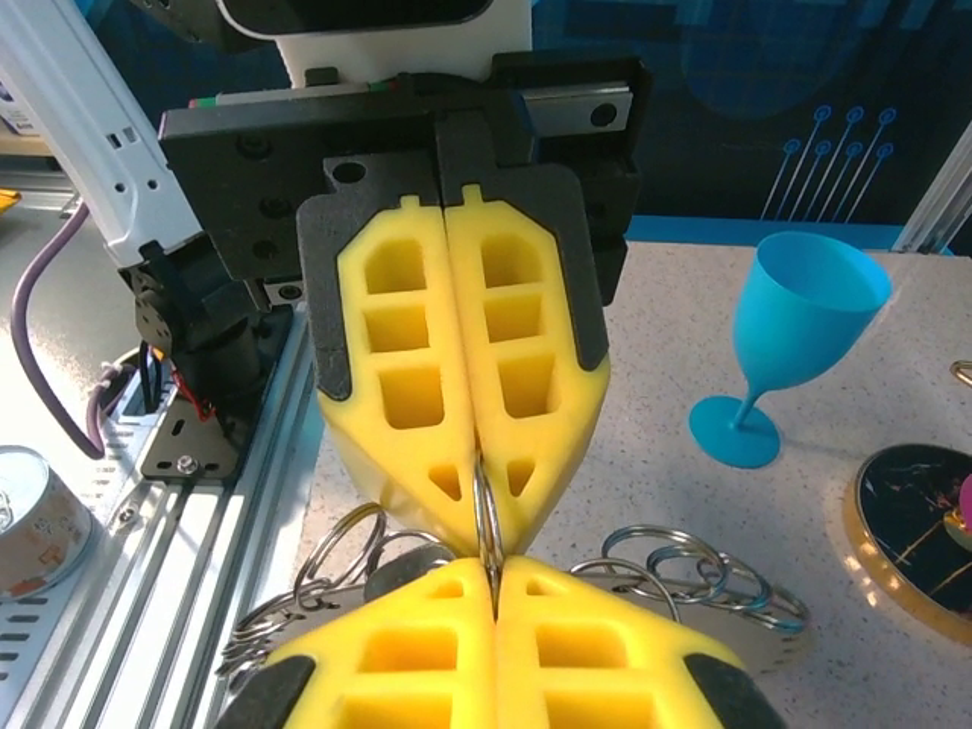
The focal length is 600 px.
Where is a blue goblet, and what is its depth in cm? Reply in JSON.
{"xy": [822, 319], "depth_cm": 35.5}
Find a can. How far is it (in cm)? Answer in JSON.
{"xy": [46, 523], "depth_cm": 35.5}
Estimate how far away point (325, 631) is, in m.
0.069
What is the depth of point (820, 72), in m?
0.623
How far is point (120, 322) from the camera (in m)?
0.557
